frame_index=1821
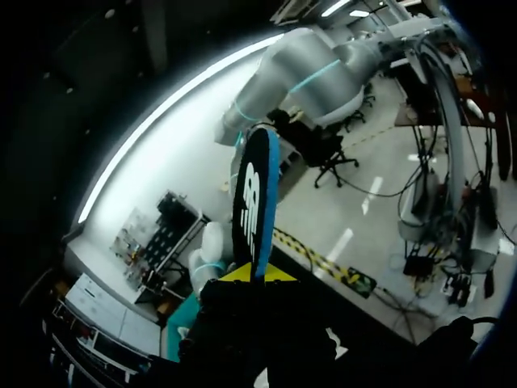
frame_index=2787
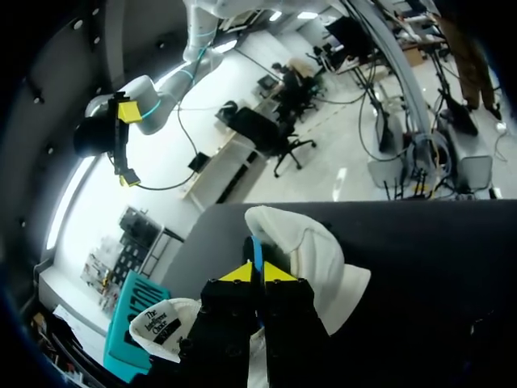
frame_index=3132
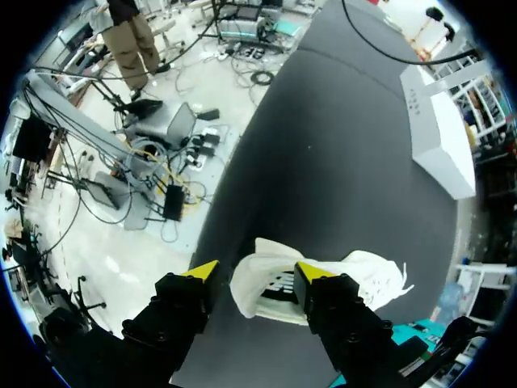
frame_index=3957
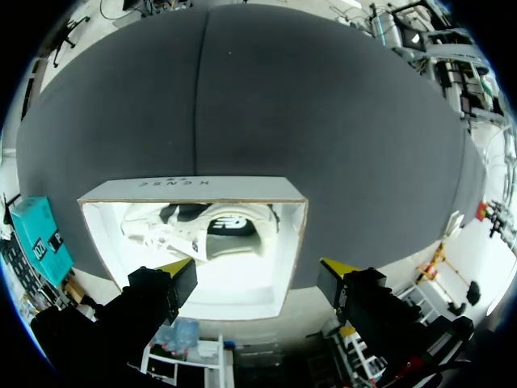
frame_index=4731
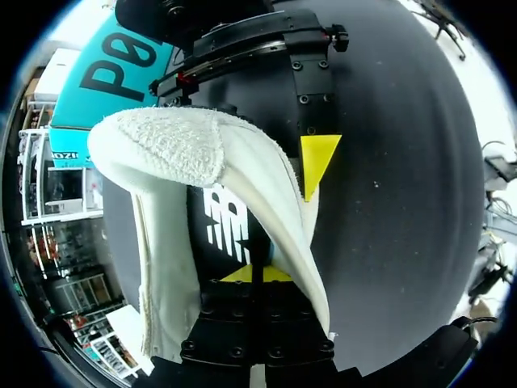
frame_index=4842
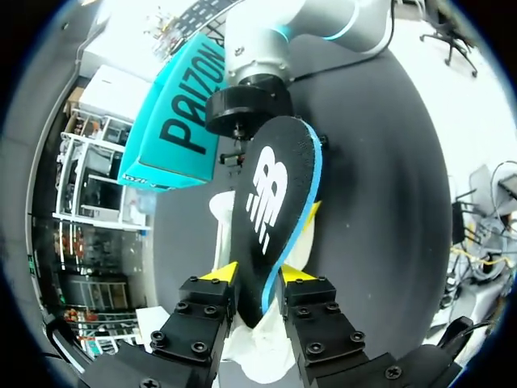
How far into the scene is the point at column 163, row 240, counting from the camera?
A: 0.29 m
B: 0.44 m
B
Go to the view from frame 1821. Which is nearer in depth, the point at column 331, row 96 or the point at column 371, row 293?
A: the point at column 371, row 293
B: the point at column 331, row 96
B
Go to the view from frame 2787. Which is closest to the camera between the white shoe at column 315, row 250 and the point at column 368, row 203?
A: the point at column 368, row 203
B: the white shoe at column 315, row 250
B
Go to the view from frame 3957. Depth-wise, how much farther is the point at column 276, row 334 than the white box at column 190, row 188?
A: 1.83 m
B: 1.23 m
A
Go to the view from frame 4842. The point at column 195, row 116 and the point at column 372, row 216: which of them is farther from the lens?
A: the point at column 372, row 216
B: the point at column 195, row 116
B
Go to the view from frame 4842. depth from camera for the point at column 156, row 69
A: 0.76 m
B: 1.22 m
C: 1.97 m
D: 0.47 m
C
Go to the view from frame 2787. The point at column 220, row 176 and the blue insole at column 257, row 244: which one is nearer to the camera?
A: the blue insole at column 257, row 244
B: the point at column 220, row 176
A
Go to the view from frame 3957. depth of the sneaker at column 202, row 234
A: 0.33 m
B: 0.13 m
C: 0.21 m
C
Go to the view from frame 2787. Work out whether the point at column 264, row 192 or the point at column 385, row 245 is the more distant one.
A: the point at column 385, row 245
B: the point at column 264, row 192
B
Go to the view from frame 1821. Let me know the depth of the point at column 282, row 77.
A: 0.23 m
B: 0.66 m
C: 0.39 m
A
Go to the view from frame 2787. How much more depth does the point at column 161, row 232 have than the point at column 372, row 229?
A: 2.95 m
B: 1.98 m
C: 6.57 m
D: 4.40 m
B
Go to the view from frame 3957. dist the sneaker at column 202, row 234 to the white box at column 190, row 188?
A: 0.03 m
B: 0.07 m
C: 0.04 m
B
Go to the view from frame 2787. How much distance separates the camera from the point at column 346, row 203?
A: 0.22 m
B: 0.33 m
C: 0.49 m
A
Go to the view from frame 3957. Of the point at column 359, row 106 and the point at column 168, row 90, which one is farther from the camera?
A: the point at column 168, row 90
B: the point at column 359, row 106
B
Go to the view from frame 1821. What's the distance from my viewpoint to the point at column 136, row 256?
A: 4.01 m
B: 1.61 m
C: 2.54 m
C
